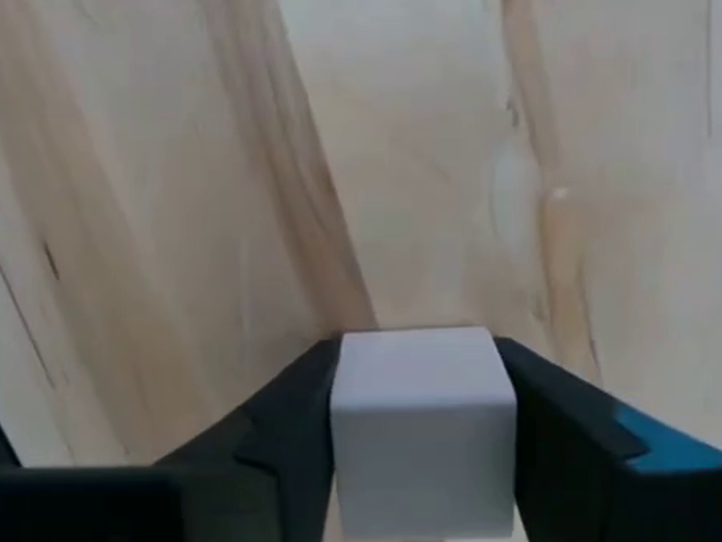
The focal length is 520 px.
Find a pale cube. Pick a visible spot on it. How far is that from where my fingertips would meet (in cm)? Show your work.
Where the fingertips would meet: at (420, 359), depth: about 10.9 cm
Pale cube: at (419, 429), depth: about 8.4 cm
Ahead = object depth - fingertip depth = 8.4 - 10.9 = -2.5 cm
Right of the fingertips: about -0.3 cm
Down from the fingertips: about 0.7 cm
Straight-line distance = sqrt(ahead^2 + right^2 + down^2) = sqrt((-2.5)^2 + (-0.3)^2 + 0.7^2) = 2.6 cm
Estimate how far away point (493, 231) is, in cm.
10.3
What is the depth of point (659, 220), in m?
0.101
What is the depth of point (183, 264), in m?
0.108
